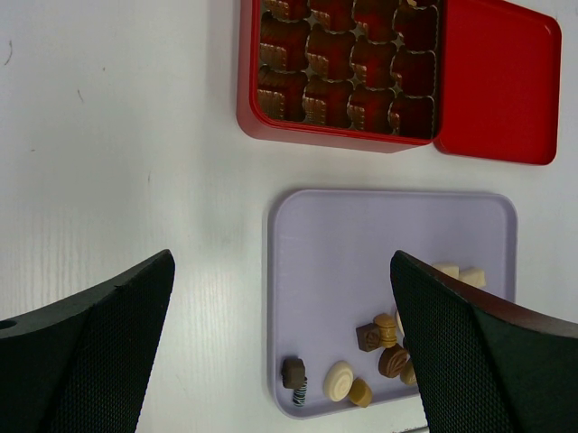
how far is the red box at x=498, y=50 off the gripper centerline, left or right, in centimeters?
25.7 centimeters to the right.
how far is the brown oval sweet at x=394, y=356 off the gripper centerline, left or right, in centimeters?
11.2 centimeters to the right.
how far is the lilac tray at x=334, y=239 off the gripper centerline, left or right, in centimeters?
4.9 centimeters to the right.
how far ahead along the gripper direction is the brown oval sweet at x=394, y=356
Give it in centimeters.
Around 4.1 centimeters.
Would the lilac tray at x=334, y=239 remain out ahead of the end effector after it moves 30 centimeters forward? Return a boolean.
False
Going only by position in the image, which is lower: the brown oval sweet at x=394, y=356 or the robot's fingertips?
The brown oval sweet at x=394, y=356.
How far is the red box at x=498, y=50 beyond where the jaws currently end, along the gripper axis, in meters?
Around 0.340 meters.
